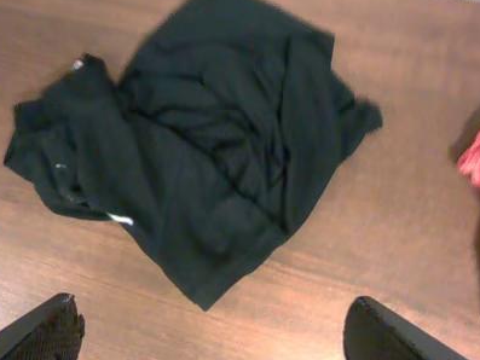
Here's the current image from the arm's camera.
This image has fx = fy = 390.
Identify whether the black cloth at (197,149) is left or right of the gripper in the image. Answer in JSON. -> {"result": "left"}
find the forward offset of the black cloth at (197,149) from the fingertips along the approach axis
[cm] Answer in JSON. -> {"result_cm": 37.5}
